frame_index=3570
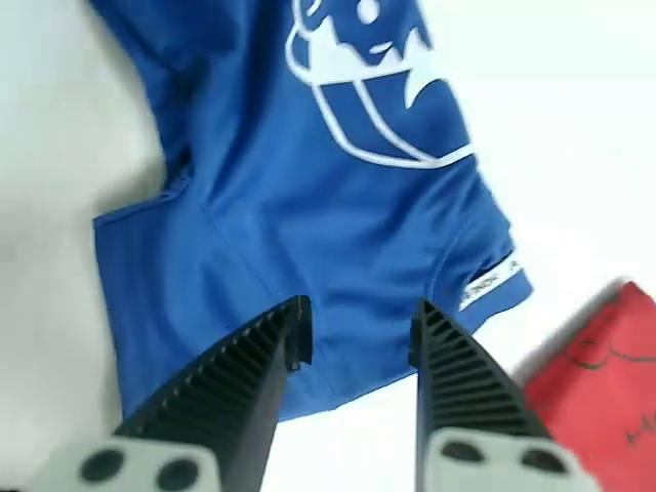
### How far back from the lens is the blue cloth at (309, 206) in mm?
221 millimetres.

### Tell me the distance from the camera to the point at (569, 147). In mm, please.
251 millimetres.

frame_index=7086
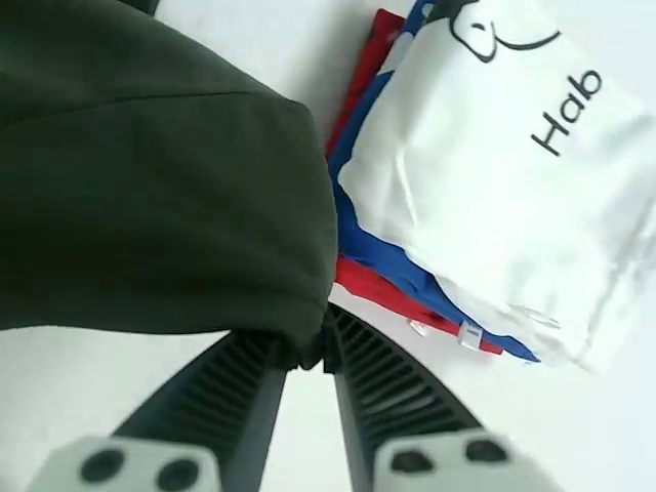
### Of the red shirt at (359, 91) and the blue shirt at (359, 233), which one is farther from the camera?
The red shirt.

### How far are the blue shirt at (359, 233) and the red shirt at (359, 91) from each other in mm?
79 millimetres.

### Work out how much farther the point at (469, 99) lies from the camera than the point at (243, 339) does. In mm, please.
78 millimetres.

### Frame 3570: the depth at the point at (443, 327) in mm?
115 millimetres.

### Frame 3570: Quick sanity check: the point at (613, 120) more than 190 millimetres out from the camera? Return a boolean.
True

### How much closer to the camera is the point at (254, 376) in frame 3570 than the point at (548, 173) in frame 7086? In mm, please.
119 millimetres.

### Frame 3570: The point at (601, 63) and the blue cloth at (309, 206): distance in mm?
176 millimetres.

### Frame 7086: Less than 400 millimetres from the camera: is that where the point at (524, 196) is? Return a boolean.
True

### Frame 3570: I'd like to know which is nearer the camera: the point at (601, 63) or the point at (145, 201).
The point at (145, 201).

